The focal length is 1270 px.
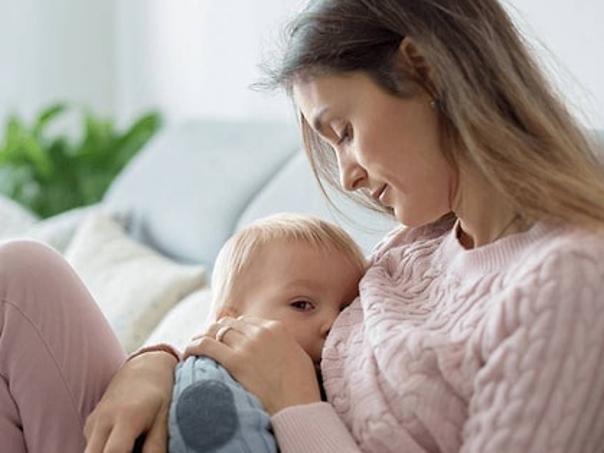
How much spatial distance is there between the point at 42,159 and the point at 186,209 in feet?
3.65

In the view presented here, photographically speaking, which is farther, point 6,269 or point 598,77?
point 598,77

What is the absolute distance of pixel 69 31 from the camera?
4.41 metres

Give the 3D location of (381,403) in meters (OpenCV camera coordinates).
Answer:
(0.08, 0.19, 1.34)

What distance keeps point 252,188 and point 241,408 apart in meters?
1.21

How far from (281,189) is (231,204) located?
251mm

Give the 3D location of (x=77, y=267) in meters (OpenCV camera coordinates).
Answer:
(-0.46, 0.08, 2.61)

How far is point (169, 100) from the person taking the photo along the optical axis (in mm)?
4027

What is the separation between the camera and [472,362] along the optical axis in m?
1.26

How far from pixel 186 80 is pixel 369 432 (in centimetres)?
261

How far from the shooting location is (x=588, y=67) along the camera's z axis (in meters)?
1.96

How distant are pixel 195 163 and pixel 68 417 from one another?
132cm

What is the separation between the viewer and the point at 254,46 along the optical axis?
3.30 meters

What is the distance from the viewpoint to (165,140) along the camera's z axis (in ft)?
9.95

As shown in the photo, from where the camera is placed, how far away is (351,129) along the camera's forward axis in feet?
4.71

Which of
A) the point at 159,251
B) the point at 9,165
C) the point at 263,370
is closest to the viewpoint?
the point at 263,370

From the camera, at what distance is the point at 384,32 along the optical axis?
54.9 inches

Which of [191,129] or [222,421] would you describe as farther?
[191,129]

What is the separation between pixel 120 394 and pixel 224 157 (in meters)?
1.31

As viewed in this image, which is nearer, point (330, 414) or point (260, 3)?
point (330, 414)

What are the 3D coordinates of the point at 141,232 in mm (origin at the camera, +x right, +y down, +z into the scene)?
(-355, 14, 2817)

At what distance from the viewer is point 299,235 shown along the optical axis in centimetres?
166

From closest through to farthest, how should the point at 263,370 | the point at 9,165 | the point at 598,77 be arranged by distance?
the point at 263,370, the point at 598,77, the point at 9,165
